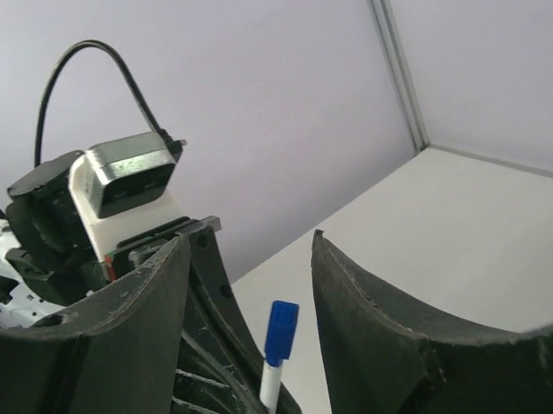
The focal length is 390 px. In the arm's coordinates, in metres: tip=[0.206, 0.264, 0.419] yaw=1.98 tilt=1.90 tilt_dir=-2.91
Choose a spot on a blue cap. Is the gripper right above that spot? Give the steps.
Blue cap: at (284, 313)
Where the gripper would land: (294, 313)
Gap right in the picture ≈ -0.005 m
Gap up in the picture ≈ 0.002 m
Picture right, in the arm's axes = (cos(yaw), sin(yaw)) = (cos(1.98), sin(1.98)) = (-0.398, 0.917)
Picture up, in the arm's axes = (-sin(yaw), cos(yaw)) = (-0.917, -0.398)
Move = gap right × picture right + gap up × picture up = -0.005 × (-0.398, 0.917) + 0.002 × (-0.917, -0.398) = (0.000, -0.005) m
New position = tip + move = (0.206, 0.264) + (0.000, -0.005) = (0.206, 0.259) m
Distance to move = √(0.000² + (-0.005)²) = 0.005 m
Lined up (within 0.02 m)? 0.005 < 0.02, so yes
